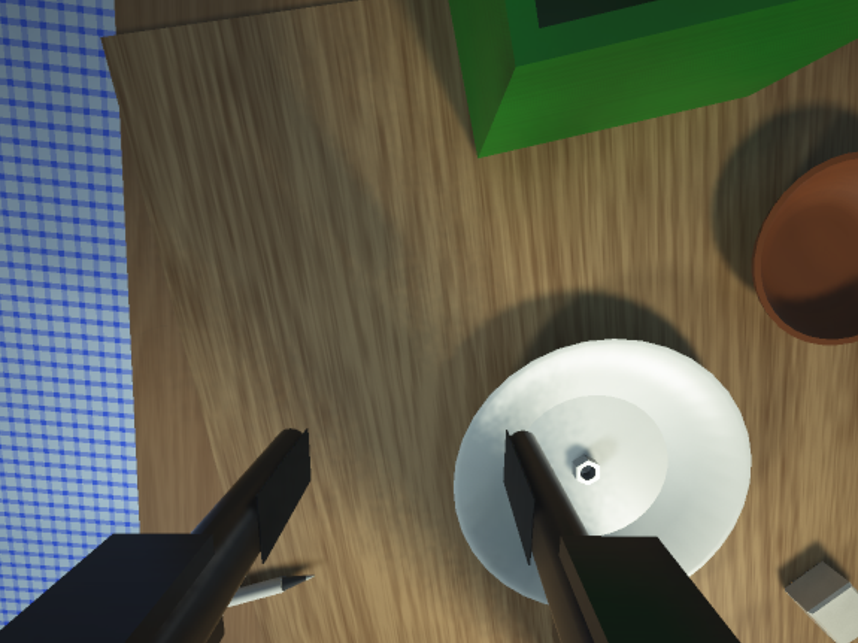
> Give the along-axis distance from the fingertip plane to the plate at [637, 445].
6.1 cm in the pointing direction.
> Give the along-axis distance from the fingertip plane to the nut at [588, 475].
5.8 cm in the pointing direction.
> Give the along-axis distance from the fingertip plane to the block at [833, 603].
4.6 cm in the pointing direction.
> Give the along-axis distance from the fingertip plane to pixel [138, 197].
6.7 cm in the pointing direction.
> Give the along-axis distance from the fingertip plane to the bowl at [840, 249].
6.3 cm in the pointing direction.
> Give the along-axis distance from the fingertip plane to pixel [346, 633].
6.2 cm in the pointing direction.
